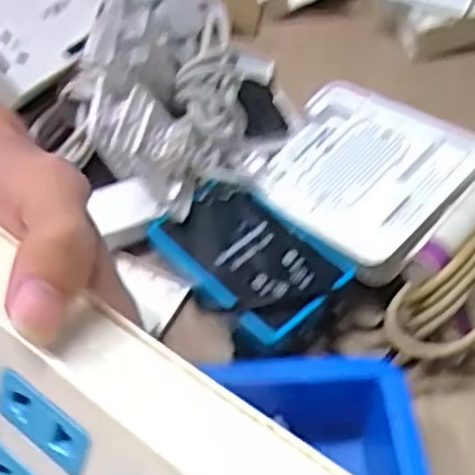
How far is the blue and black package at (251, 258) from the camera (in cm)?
53.4
